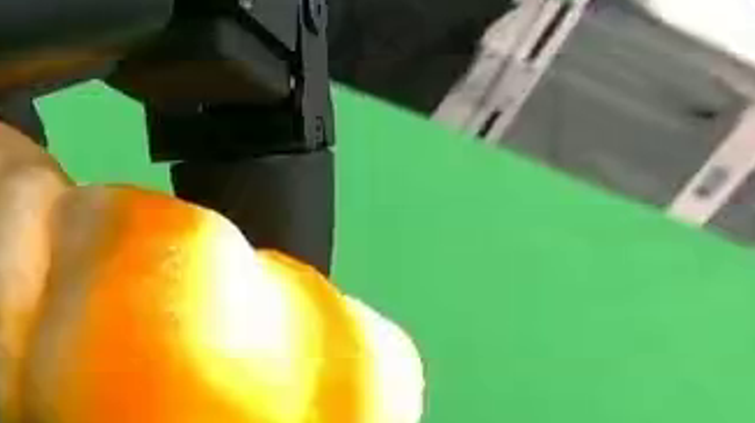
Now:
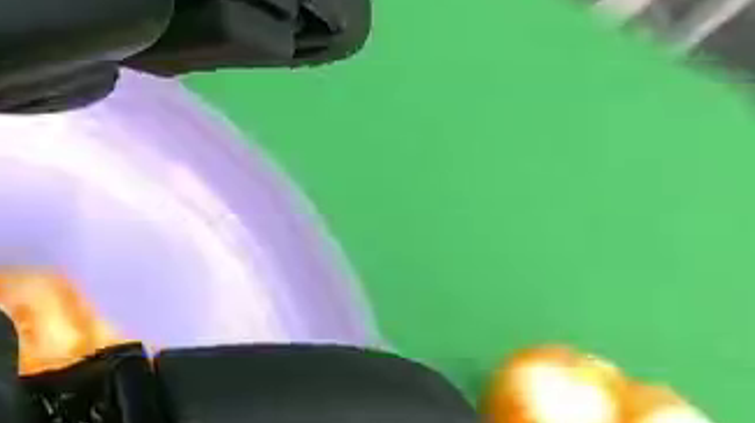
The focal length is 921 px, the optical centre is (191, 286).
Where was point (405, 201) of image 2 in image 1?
[468, 359]
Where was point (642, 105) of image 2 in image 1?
[707, 284]
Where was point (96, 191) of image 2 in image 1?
hidden
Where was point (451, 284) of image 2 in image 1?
out of view
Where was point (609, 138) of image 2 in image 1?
[679, 311]
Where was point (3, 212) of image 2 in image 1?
hidden
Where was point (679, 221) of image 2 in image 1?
out of view
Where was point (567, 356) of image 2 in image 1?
out of view
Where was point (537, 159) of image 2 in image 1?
[605, 327]
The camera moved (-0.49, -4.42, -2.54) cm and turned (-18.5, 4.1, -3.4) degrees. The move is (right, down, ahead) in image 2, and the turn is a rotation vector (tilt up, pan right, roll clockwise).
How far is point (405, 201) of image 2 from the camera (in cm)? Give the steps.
Same point in image 1: (468, 359)
Lens distortion: small
Without the rotation = (468, 359) rotated by (18.5, -4.1, 3.4) degrees = (407, 73)
Parallax in y = 73 - 201 = -128 px
Pixels from centre = 73 - 286 = -213 px
Depth = (focal length × move down - pixels from centre × move ahead) / parallax = (921 × (-4.42) - (-213) × (-2.54)) / (-128) = (-4070.82 - 541.02) / (-128) = -4611.84 / (-128) = 36.0 cm
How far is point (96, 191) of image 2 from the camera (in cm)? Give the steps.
Same point in image 1: hidden, so can't triangulate
Depth ≈ 27.9 cm
